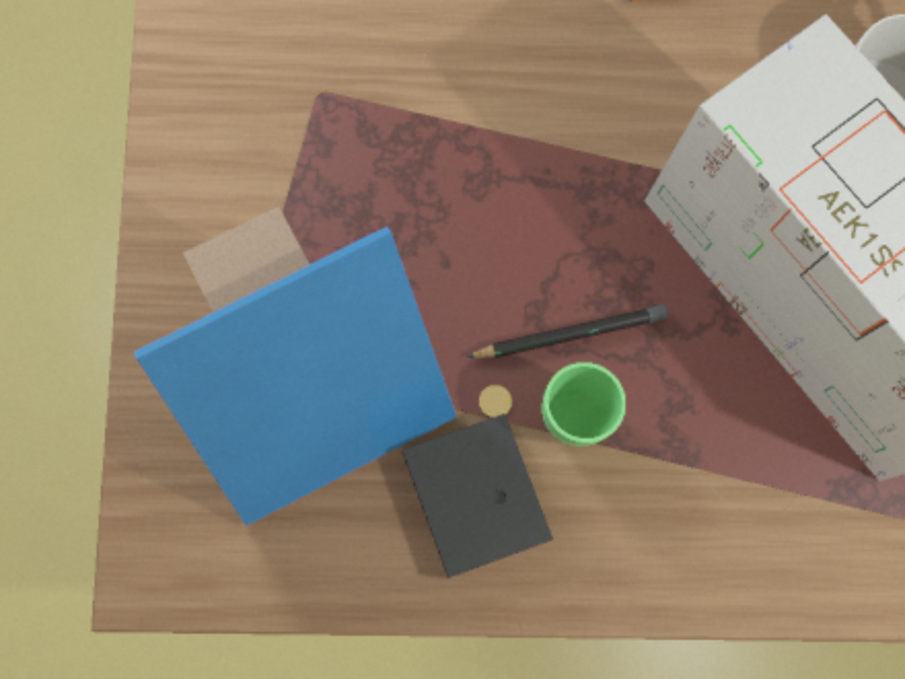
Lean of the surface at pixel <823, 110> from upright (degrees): 90
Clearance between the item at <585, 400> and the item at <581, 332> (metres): 0.03
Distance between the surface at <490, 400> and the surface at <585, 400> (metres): 0.07
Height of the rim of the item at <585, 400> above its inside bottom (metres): 0.05
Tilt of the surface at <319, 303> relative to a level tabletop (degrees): 56
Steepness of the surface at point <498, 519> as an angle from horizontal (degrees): 0
